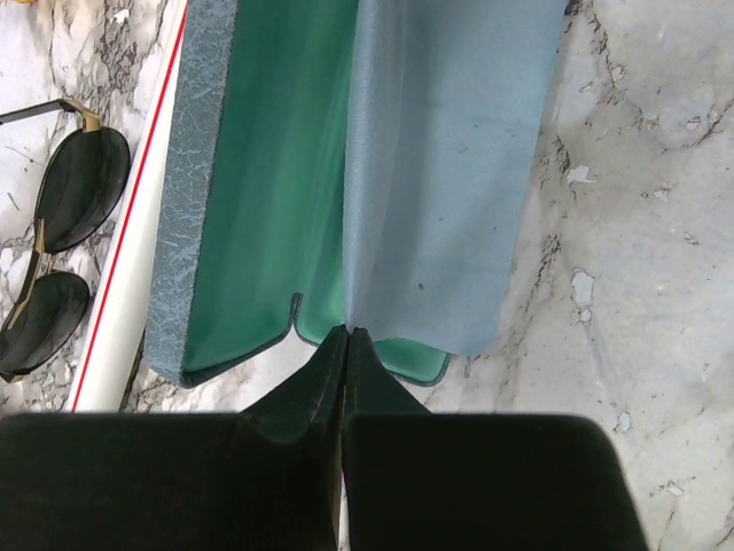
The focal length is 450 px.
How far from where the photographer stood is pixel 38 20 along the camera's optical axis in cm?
23.4

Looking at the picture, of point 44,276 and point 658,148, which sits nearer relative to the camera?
point 658,148

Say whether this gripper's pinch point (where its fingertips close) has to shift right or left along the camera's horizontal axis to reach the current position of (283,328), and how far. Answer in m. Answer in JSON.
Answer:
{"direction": "left", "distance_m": 0.029}

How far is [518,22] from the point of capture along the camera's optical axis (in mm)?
151

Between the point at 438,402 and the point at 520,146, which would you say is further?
the point at 438,402

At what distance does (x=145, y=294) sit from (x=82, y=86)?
0.116 metres

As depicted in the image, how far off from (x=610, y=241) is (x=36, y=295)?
0.244 meters

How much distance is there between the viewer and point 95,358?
0.218 metres

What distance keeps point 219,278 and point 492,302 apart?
0.320 feet

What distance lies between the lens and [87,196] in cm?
20.5

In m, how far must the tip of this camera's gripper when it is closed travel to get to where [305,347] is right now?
0.067

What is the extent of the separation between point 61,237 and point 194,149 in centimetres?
12.8

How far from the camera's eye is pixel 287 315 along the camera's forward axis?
0.609 feet

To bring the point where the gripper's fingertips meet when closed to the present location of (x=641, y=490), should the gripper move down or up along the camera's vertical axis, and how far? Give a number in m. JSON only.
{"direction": "down", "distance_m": 0.062}

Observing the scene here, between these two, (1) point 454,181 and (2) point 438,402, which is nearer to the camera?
(1) point 454,181

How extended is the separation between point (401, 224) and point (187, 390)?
15.6 centimetres

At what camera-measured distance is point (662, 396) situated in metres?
0.164

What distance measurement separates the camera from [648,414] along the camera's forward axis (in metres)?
0.167

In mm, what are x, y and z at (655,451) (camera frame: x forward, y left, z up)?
(168, -108, -64)

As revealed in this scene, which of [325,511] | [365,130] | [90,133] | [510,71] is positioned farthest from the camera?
[90,133]

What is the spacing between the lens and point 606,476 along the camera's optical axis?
3.1cm

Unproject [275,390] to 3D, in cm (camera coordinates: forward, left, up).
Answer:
(9.2, 2.0, -2.3)

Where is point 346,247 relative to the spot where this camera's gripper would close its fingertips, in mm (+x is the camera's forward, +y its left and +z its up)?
(-11, 1, 29)

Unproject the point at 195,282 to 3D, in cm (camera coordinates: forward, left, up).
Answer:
(12.3, 4.8, -0.1)

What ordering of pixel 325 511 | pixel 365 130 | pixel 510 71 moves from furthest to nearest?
pixel 510 71, pixel 365 130, pixel 325 511

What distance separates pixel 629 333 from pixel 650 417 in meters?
0.033

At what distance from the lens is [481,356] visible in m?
0.184
